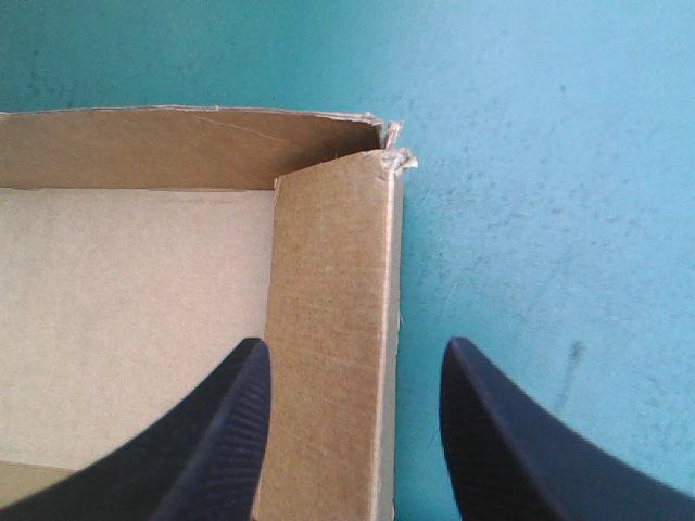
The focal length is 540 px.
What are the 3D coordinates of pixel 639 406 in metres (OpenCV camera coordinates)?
(0.150, 0.088, 0.277)

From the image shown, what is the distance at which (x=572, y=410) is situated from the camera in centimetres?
28.3

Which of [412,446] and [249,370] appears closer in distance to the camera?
[249,370]

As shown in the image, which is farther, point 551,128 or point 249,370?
point 551,128

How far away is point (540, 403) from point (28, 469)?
0.983ft

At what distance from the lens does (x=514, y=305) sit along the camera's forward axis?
0.29 m

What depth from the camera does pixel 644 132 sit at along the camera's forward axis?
0.943 ft

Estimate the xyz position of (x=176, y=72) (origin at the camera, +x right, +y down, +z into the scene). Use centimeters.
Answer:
(-10.8, -10.4, 34.3)

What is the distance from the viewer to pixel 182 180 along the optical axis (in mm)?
309

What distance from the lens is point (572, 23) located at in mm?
300

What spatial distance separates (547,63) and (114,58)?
10.58 inches

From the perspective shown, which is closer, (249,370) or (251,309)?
(249,370)

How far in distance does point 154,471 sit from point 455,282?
0.24 m

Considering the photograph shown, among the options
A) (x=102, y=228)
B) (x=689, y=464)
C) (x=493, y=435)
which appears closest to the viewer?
(x=493, y=435)

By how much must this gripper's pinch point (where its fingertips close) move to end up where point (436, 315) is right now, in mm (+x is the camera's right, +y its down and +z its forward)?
(49, 13, 178)

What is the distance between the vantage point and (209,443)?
3.05 inches

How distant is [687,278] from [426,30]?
0.640 ft

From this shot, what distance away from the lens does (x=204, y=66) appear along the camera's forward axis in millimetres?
339

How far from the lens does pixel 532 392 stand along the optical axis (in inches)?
11.31

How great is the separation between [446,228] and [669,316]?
12.1cm

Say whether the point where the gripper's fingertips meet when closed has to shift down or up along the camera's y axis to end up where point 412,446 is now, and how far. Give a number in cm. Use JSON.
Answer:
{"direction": "down", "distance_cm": 8.4}

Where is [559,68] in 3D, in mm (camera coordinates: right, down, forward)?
(118, -92, 299)

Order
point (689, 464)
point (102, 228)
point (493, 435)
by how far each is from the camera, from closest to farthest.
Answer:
point (493, 435)
point (689, 464)
point (102, 228)

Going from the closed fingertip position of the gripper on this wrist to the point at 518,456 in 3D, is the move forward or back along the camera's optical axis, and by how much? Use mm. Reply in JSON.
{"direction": "back", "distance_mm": 48}

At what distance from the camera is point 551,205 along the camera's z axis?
0.964ft

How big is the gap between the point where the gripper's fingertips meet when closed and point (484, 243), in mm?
194

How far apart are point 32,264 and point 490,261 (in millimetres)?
285
